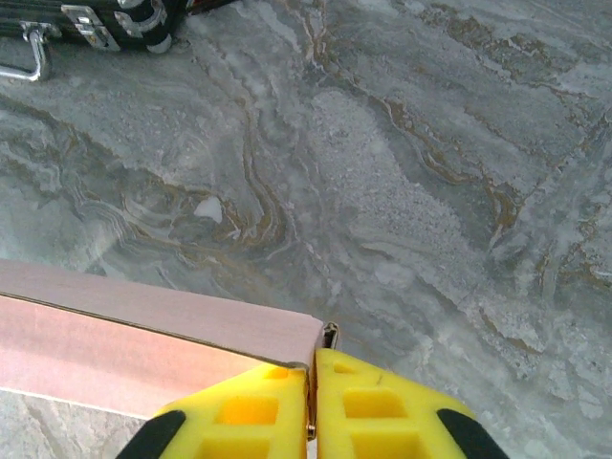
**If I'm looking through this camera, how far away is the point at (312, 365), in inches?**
approximately 3.3 in

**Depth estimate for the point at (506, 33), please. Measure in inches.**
approximately 11.3 in

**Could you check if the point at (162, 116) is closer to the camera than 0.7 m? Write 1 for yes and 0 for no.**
1

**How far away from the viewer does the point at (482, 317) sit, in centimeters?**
approximately 22.3 cm

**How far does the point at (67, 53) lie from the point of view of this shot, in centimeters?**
approximately 32.9 cm

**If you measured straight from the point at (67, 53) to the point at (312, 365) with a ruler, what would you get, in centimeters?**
approximately 37.6 cm

